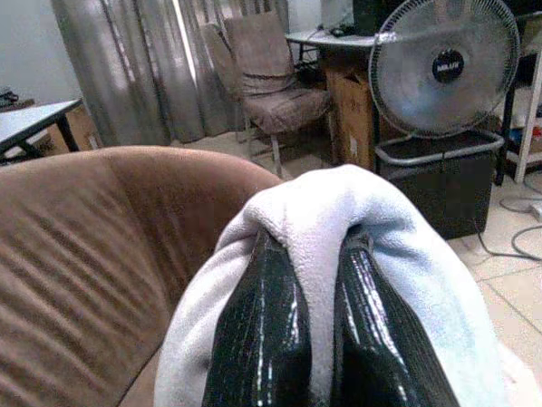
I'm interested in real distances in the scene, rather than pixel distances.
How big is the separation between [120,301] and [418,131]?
3.545ft

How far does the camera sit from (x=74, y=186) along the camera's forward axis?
59.8cm

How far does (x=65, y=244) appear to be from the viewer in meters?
0.549

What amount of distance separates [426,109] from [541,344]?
2.434ft

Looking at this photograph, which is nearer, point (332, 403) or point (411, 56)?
point (332, 403)

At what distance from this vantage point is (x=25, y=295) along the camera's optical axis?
48.4 centimetres

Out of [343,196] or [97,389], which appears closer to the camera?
[343,196]

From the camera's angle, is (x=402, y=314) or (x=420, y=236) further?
(x=420, y=236)

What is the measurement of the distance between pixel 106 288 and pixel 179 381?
52.8 centimetres

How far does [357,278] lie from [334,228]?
0.015 metres

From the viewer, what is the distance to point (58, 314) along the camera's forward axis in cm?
50.4

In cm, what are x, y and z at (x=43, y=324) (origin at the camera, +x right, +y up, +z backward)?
(-29.8, -15.8, -48.5)

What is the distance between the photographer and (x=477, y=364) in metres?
0.098

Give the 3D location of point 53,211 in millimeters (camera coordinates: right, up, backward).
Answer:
(-328, -12, -560)

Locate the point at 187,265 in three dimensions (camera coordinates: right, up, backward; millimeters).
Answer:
(-150, -110, -661)

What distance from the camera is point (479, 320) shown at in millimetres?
105

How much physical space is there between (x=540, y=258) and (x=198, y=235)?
113.2cm

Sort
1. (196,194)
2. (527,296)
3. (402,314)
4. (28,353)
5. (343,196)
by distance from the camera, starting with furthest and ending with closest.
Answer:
(527,296) → (196,194) → (28,353) → (343,196) → (402,314)

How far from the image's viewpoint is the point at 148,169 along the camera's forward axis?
654 millimetres

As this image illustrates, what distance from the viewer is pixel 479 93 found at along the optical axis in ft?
3.864

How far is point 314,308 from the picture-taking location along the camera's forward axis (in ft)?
0.216

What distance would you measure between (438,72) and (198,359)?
49.47 inches

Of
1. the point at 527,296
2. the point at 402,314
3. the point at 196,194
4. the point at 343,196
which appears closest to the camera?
the point at 402,314
